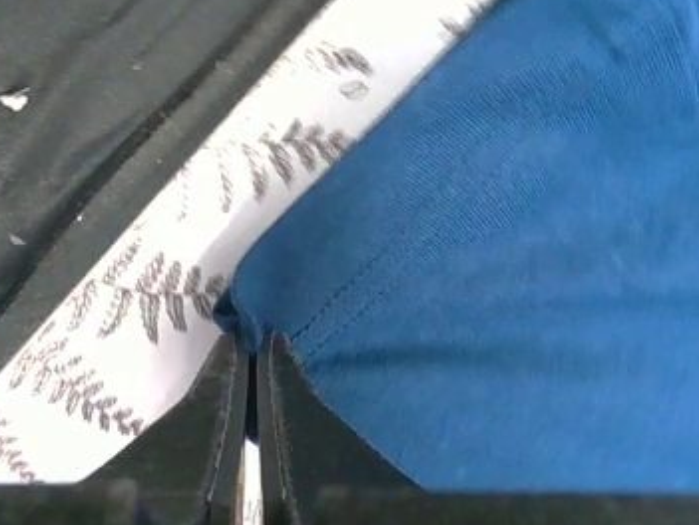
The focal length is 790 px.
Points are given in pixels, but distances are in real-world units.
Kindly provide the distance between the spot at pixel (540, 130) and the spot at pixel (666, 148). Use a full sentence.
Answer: The distance of the spot at pixel (540, 130) from the spot at pixel (666, 148) is about 0.033 m.
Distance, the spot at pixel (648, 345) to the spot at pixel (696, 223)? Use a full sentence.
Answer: The distance separating the spot at pixel (648, 345) and the spot at pixel (696, 223) is roughly 0.030 m.
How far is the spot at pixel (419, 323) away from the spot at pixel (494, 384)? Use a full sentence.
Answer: In the real scene, the spot at pixel (419, 323) and the spot at pixel (494, 384) are separated by 0.023 m, point to point.
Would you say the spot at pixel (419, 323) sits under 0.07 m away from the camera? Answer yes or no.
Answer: no
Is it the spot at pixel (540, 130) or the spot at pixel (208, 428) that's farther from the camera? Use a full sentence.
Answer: Between the spot at pixel (540, 130) and the spot at pixel (208, 428), the greater distance from the camera belongs to the spot at pixel (540, 130).
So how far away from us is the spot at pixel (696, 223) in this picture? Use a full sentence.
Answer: As far as I can tell, the spot at pixel (696, 223) is 0.190 m from the camera.
